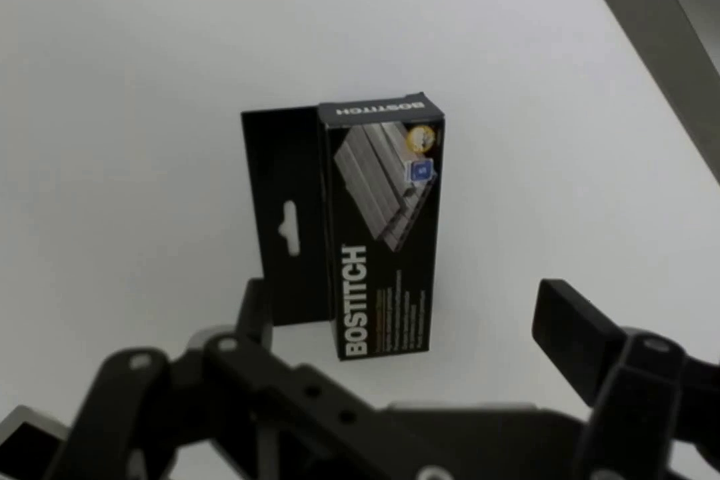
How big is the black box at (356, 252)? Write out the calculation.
True size ≈ 10.9 cm
Edge pixels: (341, 103), (368, 356)
Size in the image = √((368 - 341)² + (356 - 103)²) = 254 px
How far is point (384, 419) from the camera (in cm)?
8.3
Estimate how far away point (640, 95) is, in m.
0.20
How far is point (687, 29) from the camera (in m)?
0.18
